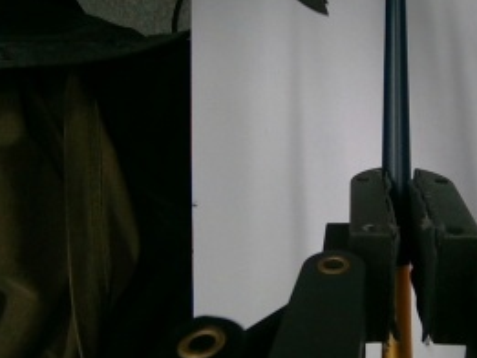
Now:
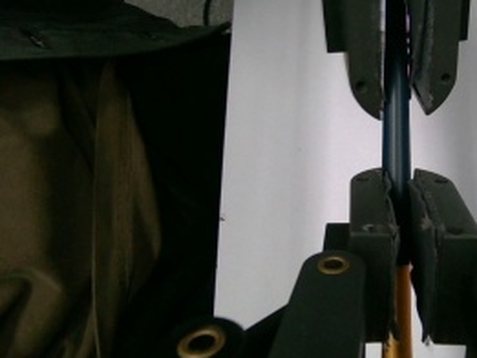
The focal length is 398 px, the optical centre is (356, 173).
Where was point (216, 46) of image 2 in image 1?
[181, 50]
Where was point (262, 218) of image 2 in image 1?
[234, 202]
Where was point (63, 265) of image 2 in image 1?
[37, 273]
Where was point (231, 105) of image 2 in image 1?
[195, 96]
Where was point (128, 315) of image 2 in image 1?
[111, 320]
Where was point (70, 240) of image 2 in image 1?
[44, 247]
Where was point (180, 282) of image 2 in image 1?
[161, 283]
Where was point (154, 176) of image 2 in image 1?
[127, 180]
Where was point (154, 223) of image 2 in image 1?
[131, 227]
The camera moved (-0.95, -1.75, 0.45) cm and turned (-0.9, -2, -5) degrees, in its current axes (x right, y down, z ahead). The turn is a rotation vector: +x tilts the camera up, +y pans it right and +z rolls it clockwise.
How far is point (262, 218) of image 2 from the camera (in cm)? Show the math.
In image 1: (234, 202)
Lens distortion: small
Without the rotation = (234, 202) rotated by (0.9, 2, 5) degrees = (247, 185)
Disparity in y = 185 - 218 = -33 px
Pixels from centre = 185 - 173 = 12 px
Depth = (focal length * move down - pixels from centre * move ahead) / disparity = (398 * (-1.75) - 12 * 0.45) / (-33) = (-696.5 - 5.4) / (-33) = -701.9 / (-33) = 21.3 cm
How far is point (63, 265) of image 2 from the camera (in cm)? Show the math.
In image 1: (37, 273)
Lens distortion: small
Without the rotation = (37, 273) rotated by (0.9, 2, 5) degrees = (53, 237)
Disparity in y = 237 - 265 = -28 px
Pixels from centre = 237 - 173 = 64 px
Depth = (focal length * move down - pixels from centre * move ahead) / disparity = (398 * (-1.75) - 64 * 0.45) / (-28) = (-696.5 - 28.8) / (-28) = -725.3 / (-28) = 25.9 cm
